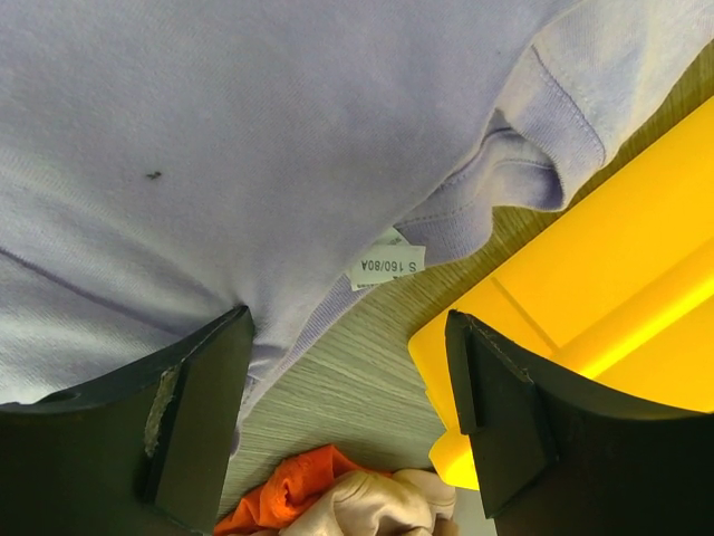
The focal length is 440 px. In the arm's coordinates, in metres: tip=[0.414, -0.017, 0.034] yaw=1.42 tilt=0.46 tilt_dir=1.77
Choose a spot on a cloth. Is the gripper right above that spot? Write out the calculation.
Cloth: pixel (206, 156)
Going straight down, the gripper lands at: (338, 300)
Offset right in the image ≈ -0.032 m
Offset up in the image ≈ 0.060 m
Image right, in the arm's axes = (cos(yaw), sin(yaw)) = (cos(1.42), sin(1.42)) = (0.150, 0.989)
Image up, in the arm's axes = (-sin(yaw), cos(yaw)) = (-0.989, 0.150)
Move = offset right × image right + offset up × image up = -0.032 × (0.150, 0.989) + 0.060 × (-0.989, 0.150) = (-0.064, -0.023) m
Goal = tip + move = (0.414, -0.017) + (-0.064, -0.023) = (0.350, -0.040) m
Distance to move = √((-0.064)² + (-0.023)²) = 0.068 m
Lined up (within 0.02 m)? 0.068 ≥ 0.02, so no
